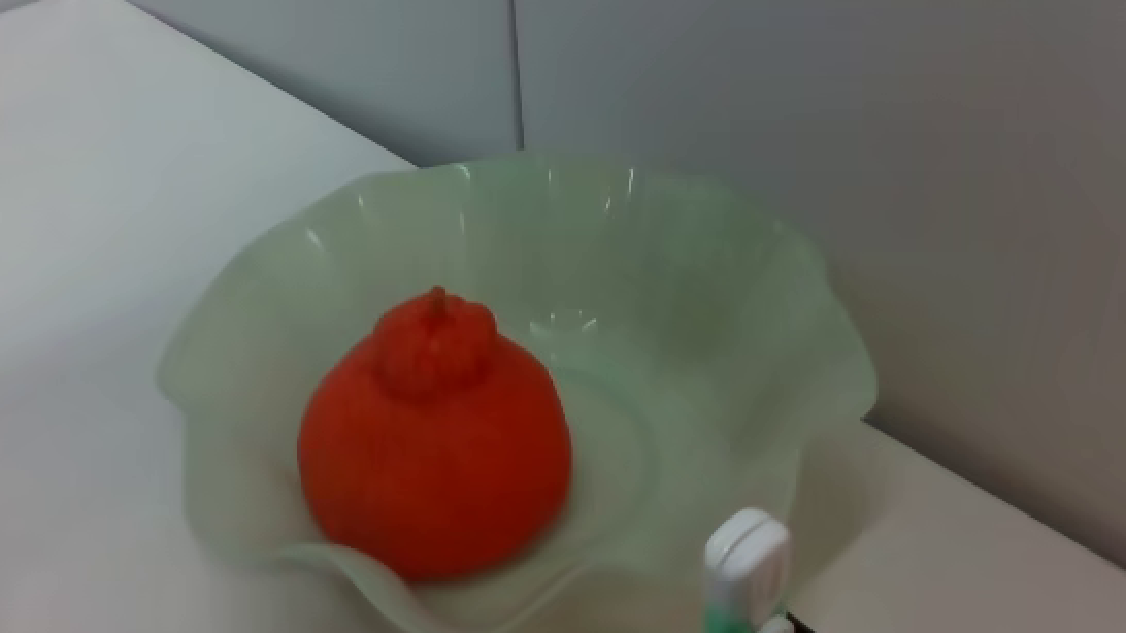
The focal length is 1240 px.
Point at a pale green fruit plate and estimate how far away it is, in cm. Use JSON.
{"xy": [712, 283], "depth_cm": 43.5}
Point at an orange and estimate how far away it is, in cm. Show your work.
Location: (436, 448)
Endpoints: (342, 358), (530, 546)
Apparent size = √((530 - 342)² + (546 - 358)²) = 266 px
Physical size ≈ 7.9 cm
Depth = focal length × physical size / apparent size = 1240 × 7.9 / 266 = 36.8 cm
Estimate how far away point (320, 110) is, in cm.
66.2
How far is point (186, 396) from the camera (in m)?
0.395
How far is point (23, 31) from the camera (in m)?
0.752
